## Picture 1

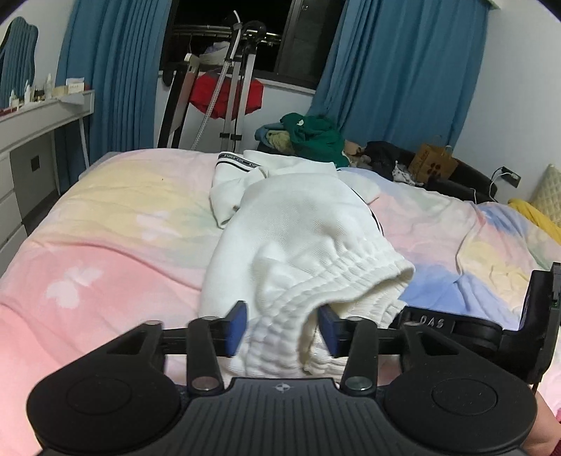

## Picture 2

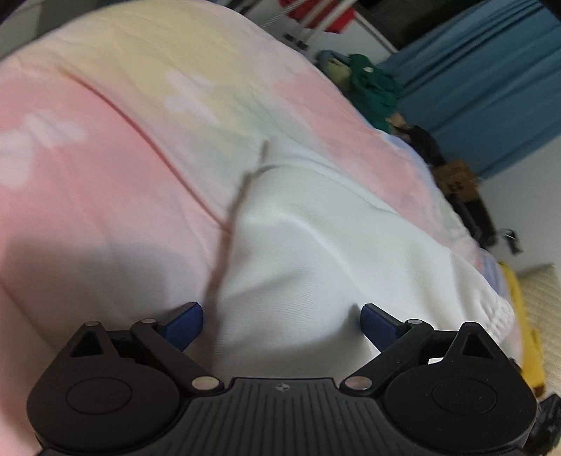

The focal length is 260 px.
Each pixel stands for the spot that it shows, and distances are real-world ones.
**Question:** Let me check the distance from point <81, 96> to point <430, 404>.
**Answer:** about 0.26 m

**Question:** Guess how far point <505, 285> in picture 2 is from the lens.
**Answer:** about 0.93 m

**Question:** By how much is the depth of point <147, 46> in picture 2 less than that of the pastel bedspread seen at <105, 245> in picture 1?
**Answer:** 0.12 m

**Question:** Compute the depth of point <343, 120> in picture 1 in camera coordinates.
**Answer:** about 1.78 m

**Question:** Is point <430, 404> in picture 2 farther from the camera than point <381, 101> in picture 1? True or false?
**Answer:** false

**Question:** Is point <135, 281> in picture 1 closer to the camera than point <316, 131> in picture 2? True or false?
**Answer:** true

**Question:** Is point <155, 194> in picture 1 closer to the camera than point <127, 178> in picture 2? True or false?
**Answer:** false

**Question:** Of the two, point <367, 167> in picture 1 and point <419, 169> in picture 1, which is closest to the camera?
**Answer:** point <367, 167> in picture 1

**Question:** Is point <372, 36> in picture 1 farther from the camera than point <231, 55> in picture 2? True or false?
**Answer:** true

